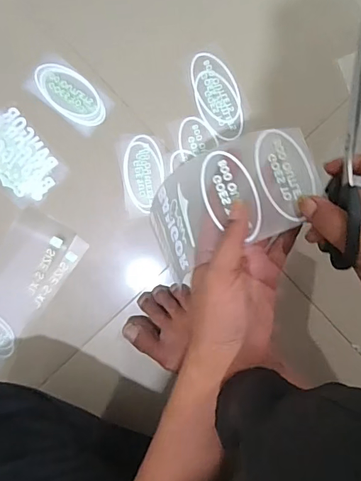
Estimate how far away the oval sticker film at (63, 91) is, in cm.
51.8
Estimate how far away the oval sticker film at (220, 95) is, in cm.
50.6
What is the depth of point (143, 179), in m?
0.519
